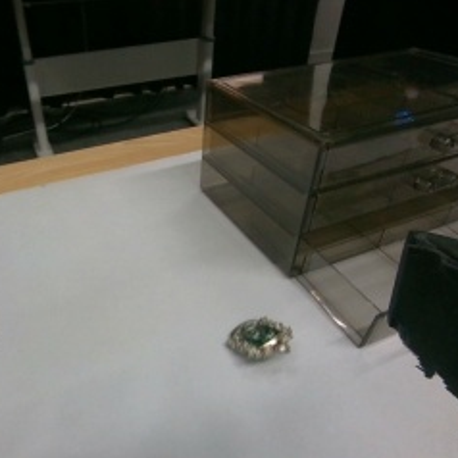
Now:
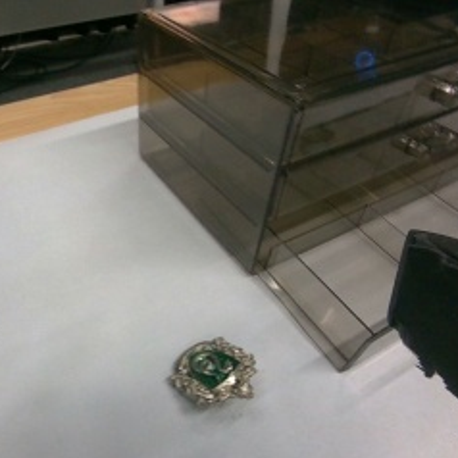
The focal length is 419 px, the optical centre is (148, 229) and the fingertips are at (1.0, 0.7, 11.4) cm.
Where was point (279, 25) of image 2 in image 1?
[320, 92]
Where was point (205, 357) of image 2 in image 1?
[254, 328]
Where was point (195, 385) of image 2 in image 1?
[246, 345]
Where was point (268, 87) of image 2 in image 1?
[303, 134]
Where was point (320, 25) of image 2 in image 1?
[346, 92]
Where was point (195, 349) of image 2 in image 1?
[246, 323]
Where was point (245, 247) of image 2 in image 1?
[285, 256]
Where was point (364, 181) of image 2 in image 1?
[382, 209]
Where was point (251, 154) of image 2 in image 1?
[291, 183]
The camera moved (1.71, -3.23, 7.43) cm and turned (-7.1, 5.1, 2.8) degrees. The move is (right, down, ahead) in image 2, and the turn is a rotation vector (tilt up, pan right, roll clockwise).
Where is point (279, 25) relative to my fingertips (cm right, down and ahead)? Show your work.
Same point in image 1: (320, 92)
Lens distortion: small
Corrected for the turn = (320, 92) rotated by (7.1, -5.1, -2.8) degrees = (277, 30)
Parallax in y = 30 - 25 = 5 px, too small to triangulate
Depth ≈ 22.3 cm
Right of the camera = (x - centre x) × depth / focal length = (279 - 148) × 22.3 / 419 = 7.0 cm
Down from the camera = (y - centre y) × depth / focal length = (25 - 229) × 22.3 / 419 = -10.9 cm
Offset = (right, down, depth) - fingertips = (7.0, -10.9, 22.3) - (1.0, 0.7, 11.4) = (6.0, -11.6, 10.9) cm
Would the fingertips close on that exact spot? no
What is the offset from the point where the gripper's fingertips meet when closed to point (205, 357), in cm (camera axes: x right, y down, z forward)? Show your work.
Same point in image 1: (254, 328)
Lens distortion: small
Corrected for the turn = (254, 328) rotated by (7.1, -5.1, -2.8) degrees = (217, 269)
Parallax in y = 269 - 357 = -88 px
Pixels from centre = 269 - 229 = 40 px
Depth = (focal length × move down - pixels from centre × move ahead) / parallax = (419 × (-3.23) - 40 × 7.43) / (-88) = (-1353.37 - 297.2) / (-88) = -1650.57 / (-88) = 18.8 cm
Right of the camera = (x - centre x) × depth / focal length = (205 - 148) × 18.8 / 419 = 2.6 cm
Down from the camera = (y - centre y) × depth / focal length = (357 - 229) × 18.8 / 419 = 5.7 cm
Offset = (right, down, depth) - fingertips = (2.6, 5.7, 18.8) - (1.0, 0.7, 11.4) = (1.6, 5.0, 7.4) cm
Would the fingertips close on that exact spot? no
